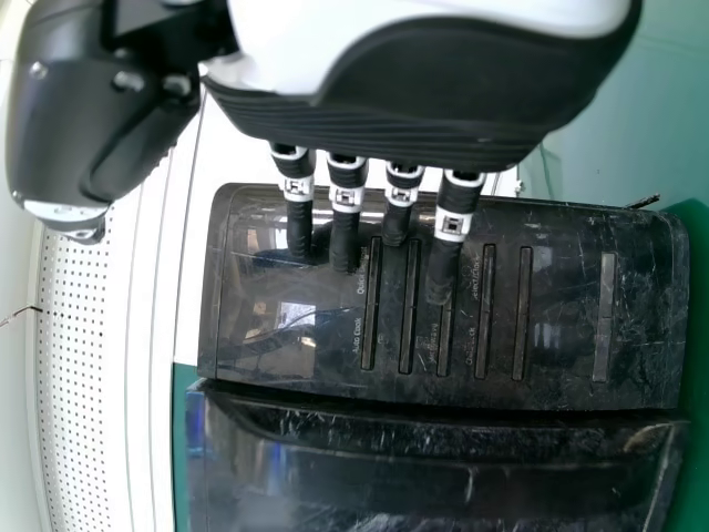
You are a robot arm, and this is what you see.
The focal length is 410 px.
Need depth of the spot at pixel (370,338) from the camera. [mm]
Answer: The spot at pixel (370,338) sits about 188mm away.
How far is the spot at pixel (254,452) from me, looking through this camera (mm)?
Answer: It's roughly 153mm from the lens.
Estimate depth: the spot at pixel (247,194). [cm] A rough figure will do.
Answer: Close to 20cm.
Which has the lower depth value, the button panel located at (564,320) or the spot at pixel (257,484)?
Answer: Going with the spot at pixel (257,484).
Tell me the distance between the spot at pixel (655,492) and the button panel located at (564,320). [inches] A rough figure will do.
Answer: Roughly 4in.
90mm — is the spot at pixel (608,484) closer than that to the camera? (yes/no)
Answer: no
